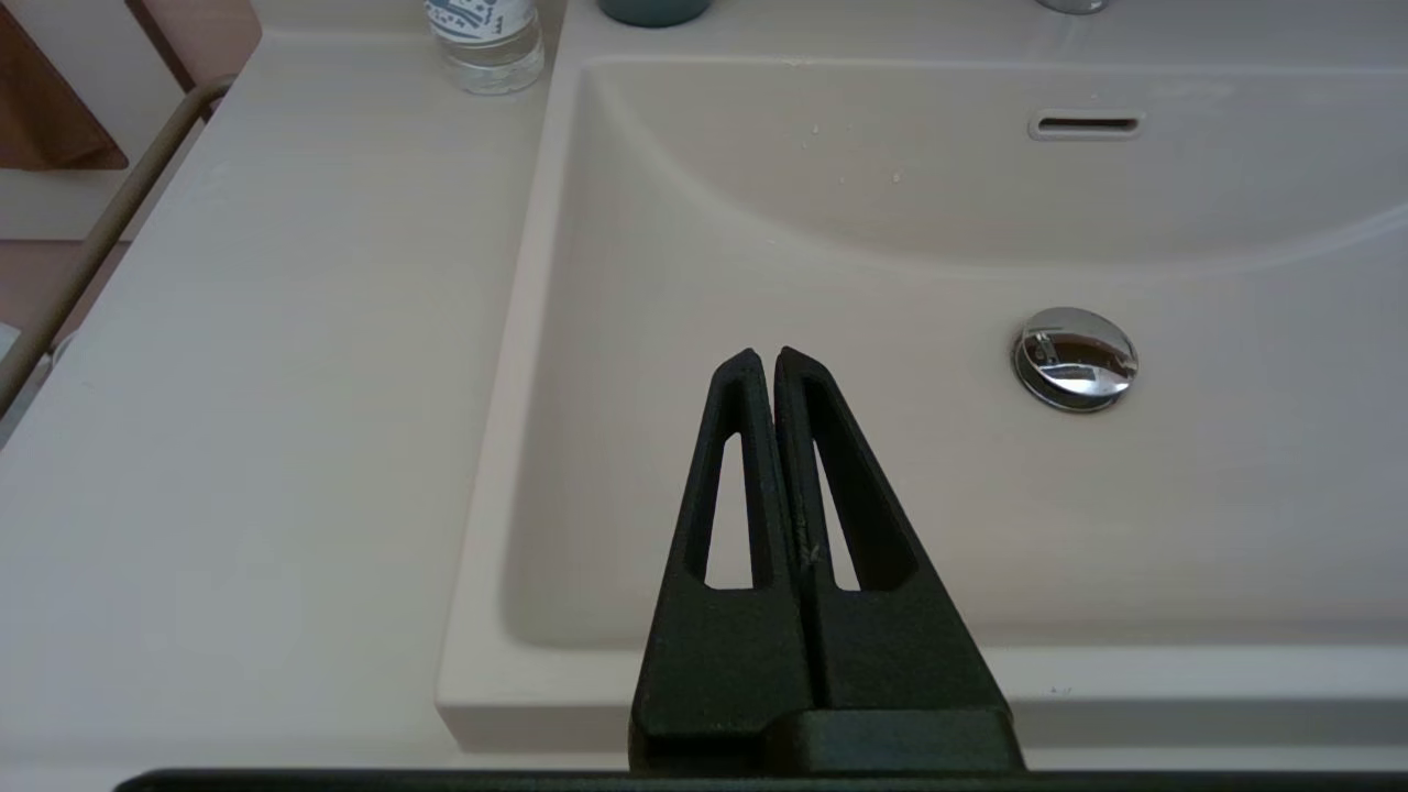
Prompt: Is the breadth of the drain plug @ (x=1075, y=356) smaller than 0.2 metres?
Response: yes

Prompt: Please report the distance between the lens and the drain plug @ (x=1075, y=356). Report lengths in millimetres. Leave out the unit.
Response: 424

